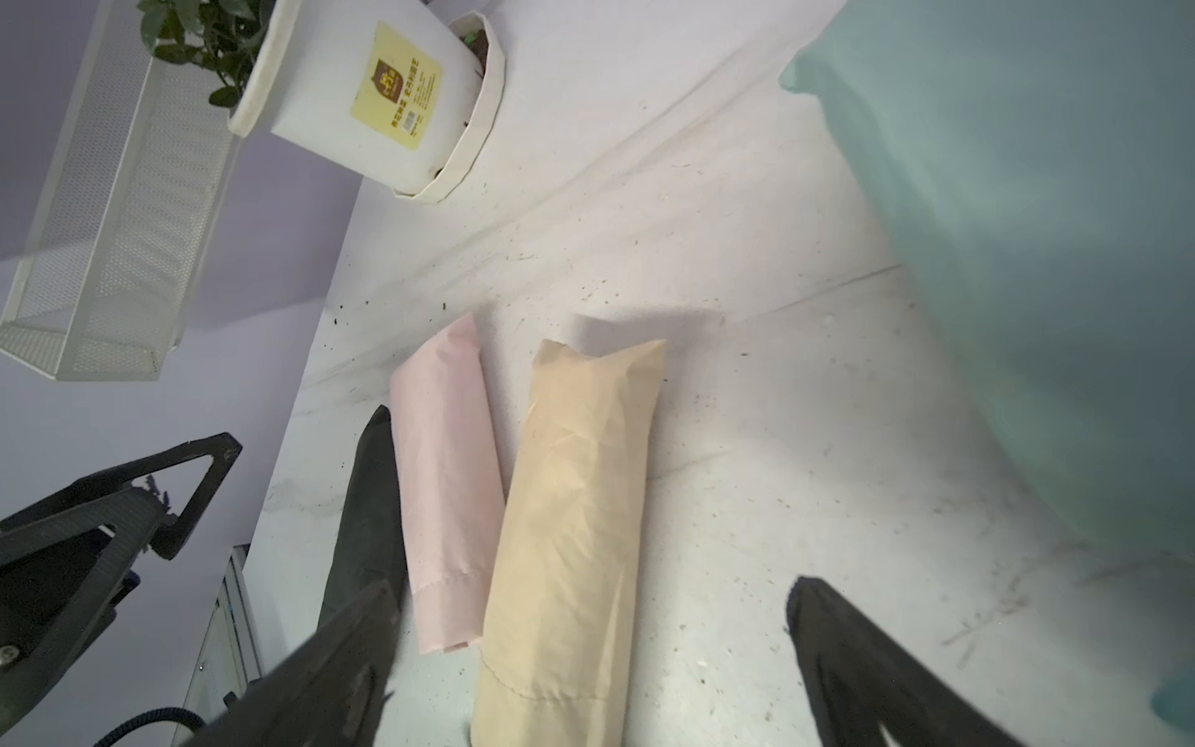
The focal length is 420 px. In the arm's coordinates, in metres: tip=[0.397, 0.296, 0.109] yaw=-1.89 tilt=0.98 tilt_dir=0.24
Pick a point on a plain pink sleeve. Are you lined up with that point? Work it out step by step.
Plain pink sleeve: at (445, 452)
Where the gripper would land, going straight down: (740, 570)
Gap right in the image ≈ -0.157 m
Gap up in the image ≈ 0.051 m
Image right, in the arm's axes = (cos(yaw), sin(yaw)) = (cos(-1.89), sin(-1.89)) = (-0.314, -0.949)
Image up, in the arm's axes = (-sin(yaw), cos(yaw)) = (0.949, -0.314)
Move = gap right · image right + gap up · image up = -0.157 · (-0.314, -0.949) + 0.051 · (0.949, -0.314) = (0.098, 0.133) m
Goal = tip + move = (0.397, 0.296) + (0.098, 0.133) = (0.495, 0.429) m
Distance to move = √(0.098² + 0.133²) = 0.165 m
Lined up (within 0.02 m)? 0.165 ≥ 0.02, so no
